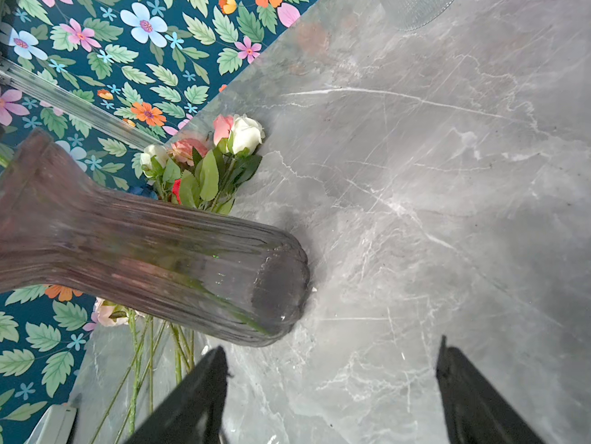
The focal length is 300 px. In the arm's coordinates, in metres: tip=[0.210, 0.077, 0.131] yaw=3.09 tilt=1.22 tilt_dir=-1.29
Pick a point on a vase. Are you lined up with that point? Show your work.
Vase: pixel (206, 270)
Going straight down, the gripper lands at: (475, 387)
Gap right in the picture ≈ -0.143 m
Gap up in the picture ≈ 0.073 m
Picture right, in the arm's axes = (cos(yaw), sin(yaw)) = (cos(3.09), sin(3.09)) = (-0.999, 0.052)
Picture up, in the arm's axes = (-sin(yaw), cos(yaw)) = (-0.052, -0.999)
Move = gap right × picture right + gap up × picture up = -0.143 × (-0.999, 0.052) + 0.073 × (-0.052, -0.999) = (0.139, -0.080) m
New position = tip + move = (0.210, 0.077) + (0.139, -0.080) = (0.349, -0.003) m
Length of the move = √(0.139² + (-0.080)²) = 0.160 m
Lined up (within 0.02 m)? 0.160 ≥ 0.02, so no
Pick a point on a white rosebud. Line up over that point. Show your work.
White rosebud: pixel (248, 135)
Going straight down, the gripper lands at: (475, 387)
Gap right in the picture ≈ -0.218 m
Gap up in the picture ≈ 0.297 m
Picture right, in the arm's axes = (cos(yaw), sin(yaw)) = (cos(3.09), sin(3.09)) = (-0.999, 0.052)
Picture up, in the arm's axes = (-sin(yaw), cos(yaw)) = (-0.052, -0.999)
Move = gap right × picture right + gap up × picture up = -0.218 × (-0.999, 0.052) + 0.297 × (-0.052, -0.999) = (0.202, -0.308) m
New position = tip + move = (0.210, 0.077) + (0.202, -0.308) = (0.412, -0.231) m
Length of the move = √(0.202² + (-0.308)²) = 0.368 m
Lined up to begin with (within 0.02 m)? 0.368 ≥ 0.02, so no
